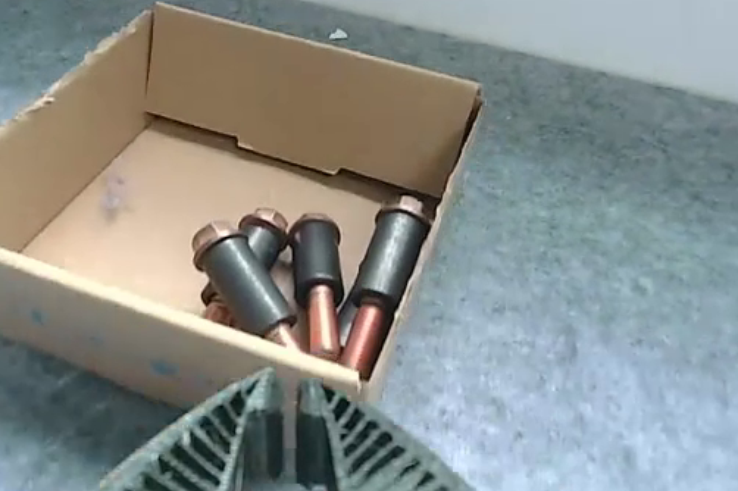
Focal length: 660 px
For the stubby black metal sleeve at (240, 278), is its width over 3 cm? No.
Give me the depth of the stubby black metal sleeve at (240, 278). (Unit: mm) About 213 mm.
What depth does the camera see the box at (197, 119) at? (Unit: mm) About 303 mm.
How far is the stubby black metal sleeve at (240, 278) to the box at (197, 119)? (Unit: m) About 0.119 m.
